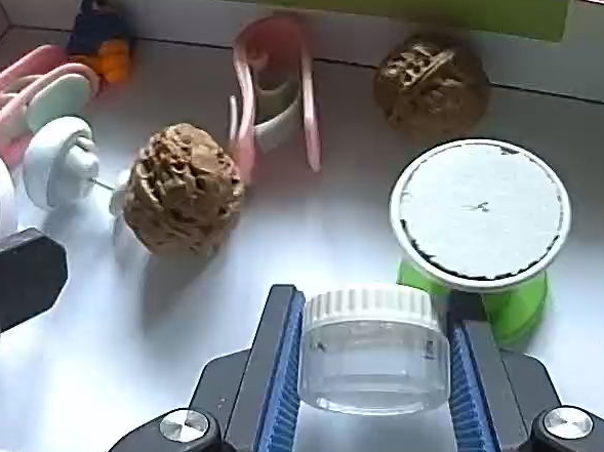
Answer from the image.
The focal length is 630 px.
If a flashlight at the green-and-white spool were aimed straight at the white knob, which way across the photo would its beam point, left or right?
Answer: Left
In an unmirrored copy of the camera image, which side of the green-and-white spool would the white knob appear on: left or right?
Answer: Left
